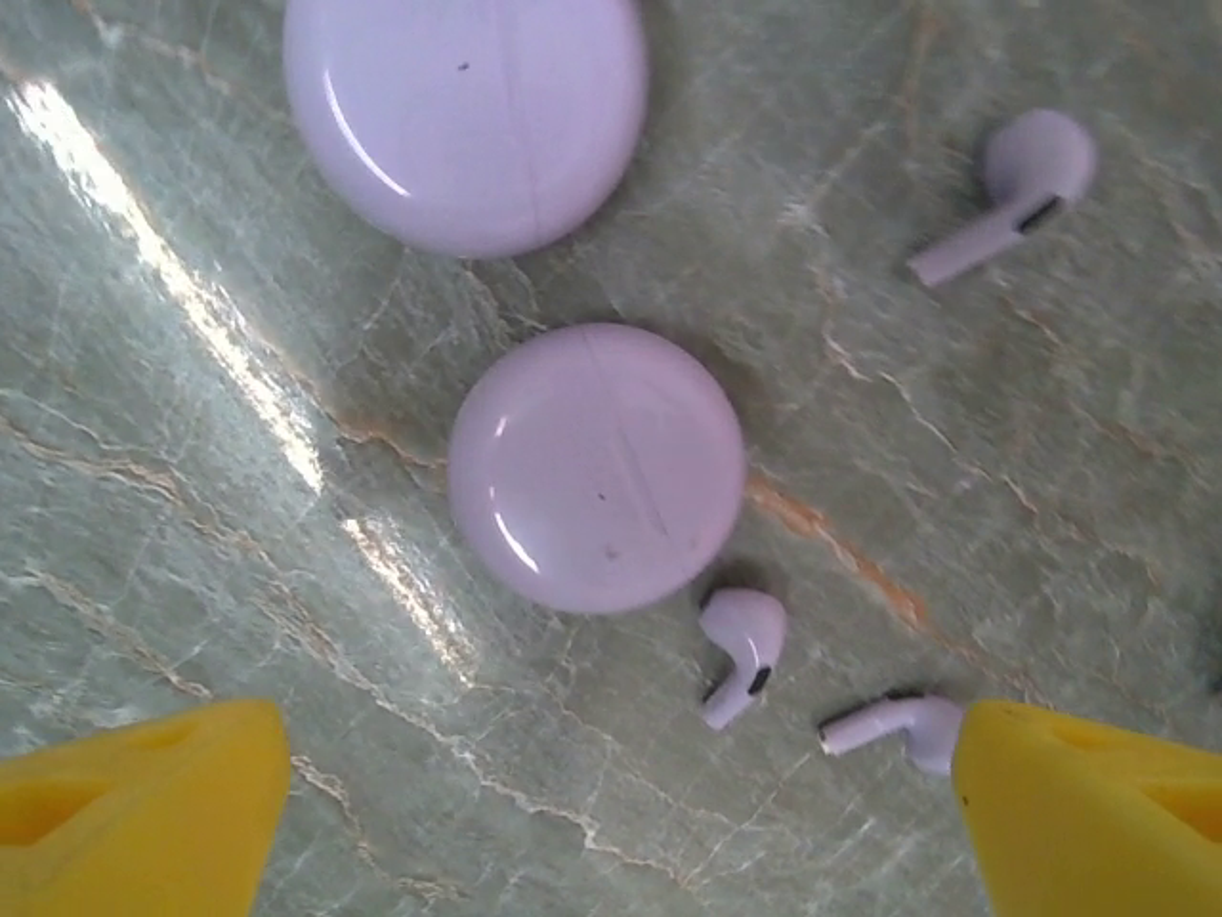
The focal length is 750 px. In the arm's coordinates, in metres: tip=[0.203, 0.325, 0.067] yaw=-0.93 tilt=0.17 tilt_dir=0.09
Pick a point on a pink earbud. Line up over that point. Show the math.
Pink earbud: at (745, 619)
Spot straight below the gripper: (602, 600)
Error right in the picture ≈ 0.027 m
Error up in the picture ≈ -0.010 m
Picture right, in the arm's axes = (cos(yaw), sin(yaw)) = (cos(-0.93), sin(-0.93)) = (0.598, -0.802)
Picture up, in the arm's axes = (-sin(yaw), cos(yaw)) = (0.802, 0.598)
Move = error right × picture right + error up × picture up = 0.027 × (0.598, -0.802) + (-0.010) × (0.802, 0.598) = (0.008, -0.028) m
Target = tip + move = (0.203, 0.325) + (0.008, -0.028) = (0.211, 0.297) m
Length of the move = √(0.008² + (-0.028)²) = 0.029 m
Lined up to begin with (within 0.02 m)? 0.029 ≥ 0.02, so no
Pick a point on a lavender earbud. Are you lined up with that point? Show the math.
Lavender earbud: at (1041, 157)
Spot straight below the gripper: (602, 600)
Error right in the picture ≈ 0.071 m
Error up in the picture ≈ 0.070 m
Picture right, in the arm's axes = (cos(yaw), sin(yaw)) = (cos(-0.93), sin(-0.93)) = (0.598, -0.802)
Picture up, in the arm's axes = (-sin(yaw), cos(yaw)) = (0.802, 0.598)
Move = error right × picture right + error up × picture up = 0.071 × (0.598, -0.802) + 0.070 × (0.802, 0.598) = (0.099, -0.015) m
Target = tip + move = (0.203, 0.325) + (0.099, -0.015) = (0.302, 0.310) m
Length of the move = √(0.099² + (-0.015)²) = 0.100 m
Lined up (within 0.02 m)? 0.100 ≥ 0.02, so no
